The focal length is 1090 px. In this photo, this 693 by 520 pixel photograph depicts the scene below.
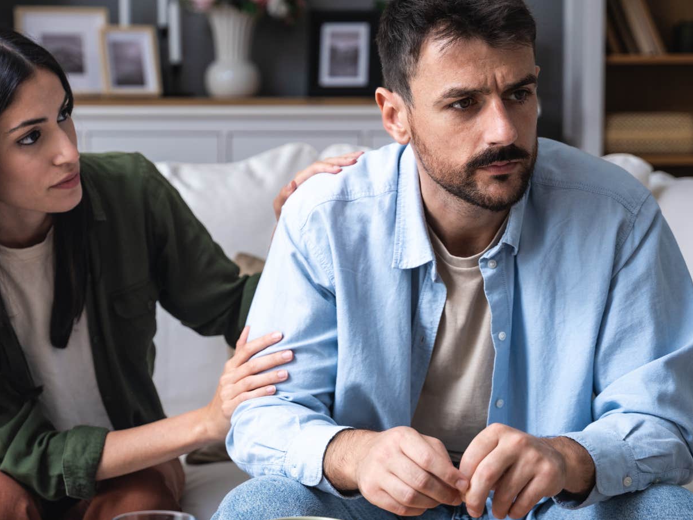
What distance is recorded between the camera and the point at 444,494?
1.09 metres

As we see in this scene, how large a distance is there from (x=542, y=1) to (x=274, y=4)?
109cm

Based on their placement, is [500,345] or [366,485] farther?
[500,345]

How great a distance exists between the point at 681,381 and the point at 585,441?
0.17 m

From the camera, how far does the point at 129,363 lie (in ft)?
5.31

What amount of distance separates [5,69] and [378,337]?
23.7 inches

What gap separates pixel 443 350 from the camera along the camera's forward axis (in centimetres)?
139

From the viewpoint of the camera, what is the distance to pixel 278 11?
3936 millimetres

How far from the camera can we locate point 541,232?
1394 mm

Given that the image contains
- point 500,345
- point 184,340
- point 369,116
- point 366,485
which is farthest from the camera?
point 369,116

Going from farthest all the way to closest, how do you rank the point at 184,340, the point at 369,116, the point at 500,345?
the point at 369,116
the point at 184,340
the point at 500,345

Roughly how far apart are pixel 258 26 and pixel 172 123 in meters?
0.63

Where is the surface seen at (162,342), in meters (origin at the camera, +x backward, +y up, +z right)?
(-2.00, -0.15, -0.34)

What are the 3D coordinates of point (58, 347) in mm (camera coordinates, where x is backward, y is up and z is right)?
(-1553, -126, -414)

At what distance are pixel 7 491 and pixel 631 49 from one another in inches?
125

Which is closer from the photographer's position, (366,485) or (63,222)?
(366,485)

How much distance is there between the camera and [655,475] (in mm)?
1220

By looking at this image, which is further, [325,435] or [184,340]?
[184,340]

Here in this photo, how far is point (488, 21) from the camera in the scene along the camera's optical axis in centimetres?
127

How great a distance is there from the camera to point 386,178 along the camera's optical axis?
143 cm

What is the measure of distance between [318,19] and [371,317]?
9.72 ft

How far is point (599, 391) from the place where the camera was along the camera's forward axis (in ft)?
4.50

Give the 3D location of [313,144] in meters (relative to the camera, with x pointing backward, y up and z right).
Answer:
(-3.88, 0.41, -0.12)
